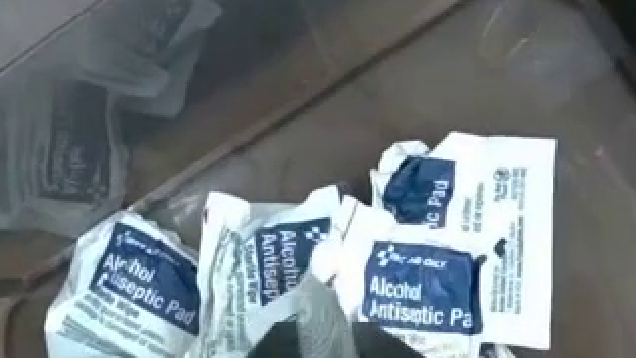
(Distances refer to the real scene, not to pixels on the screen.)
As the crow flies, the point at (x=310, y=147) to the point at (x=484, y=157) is 41 millimeters.
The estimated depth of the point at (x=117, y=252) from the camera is 158 millimeters.
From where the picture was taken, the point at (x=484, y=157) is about 156 millimeters away.
